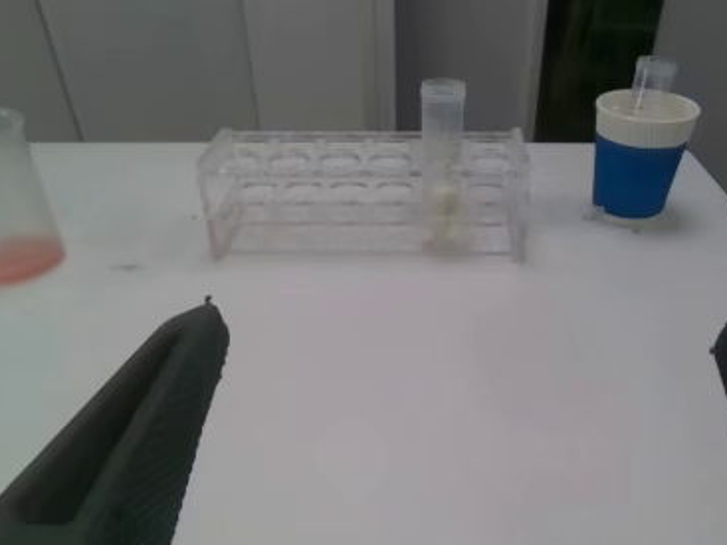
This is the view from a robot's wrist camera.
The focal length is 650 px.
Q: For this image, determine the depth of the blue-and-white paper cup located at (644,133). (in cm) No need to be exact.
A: Estimated at 48 cm.
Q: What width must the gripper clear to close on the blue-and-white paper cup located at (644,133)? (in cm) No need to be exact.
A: Best guess: 6 cm.
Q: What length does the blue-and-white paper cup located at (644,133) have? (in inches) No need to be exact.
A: I'd put the blue-and-white paper cup located at (644,133) at 4 in.
